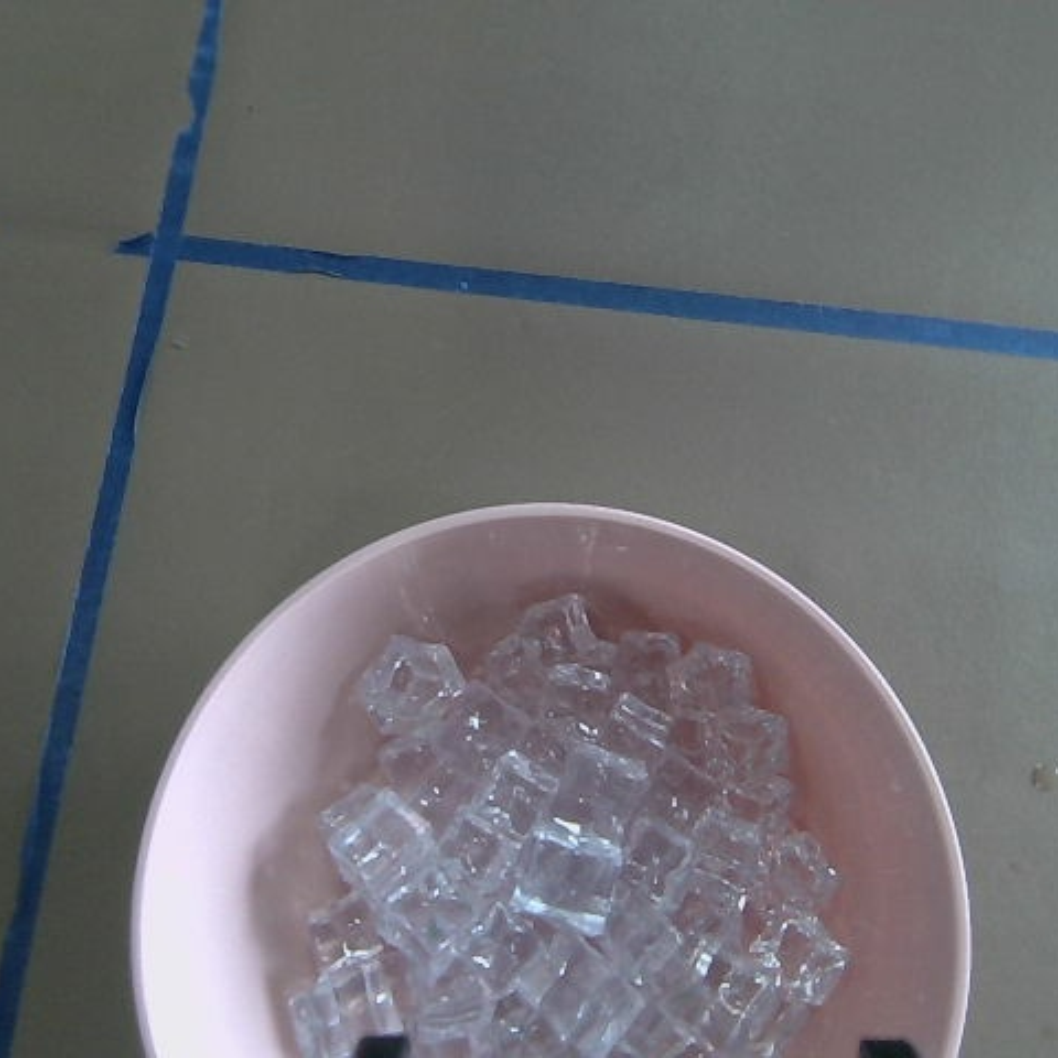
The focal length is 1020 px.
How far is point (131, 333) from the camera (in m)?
0.376
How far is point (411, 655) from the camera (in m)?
0.315
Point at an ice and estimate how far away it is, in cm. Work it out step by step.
Pixel: (413, 673)
Edges: (366, 709), (446, 647)
Apparent size = sqrt((446 - 366)**2 + (709 - 647)**2) = 101 px
Physical size ~ 3.1 cm
Depth = focal length * physical size / apparent size = 1020 * 3.1 / 101 = 31.3 cm
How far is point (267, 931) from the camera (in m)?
0.299
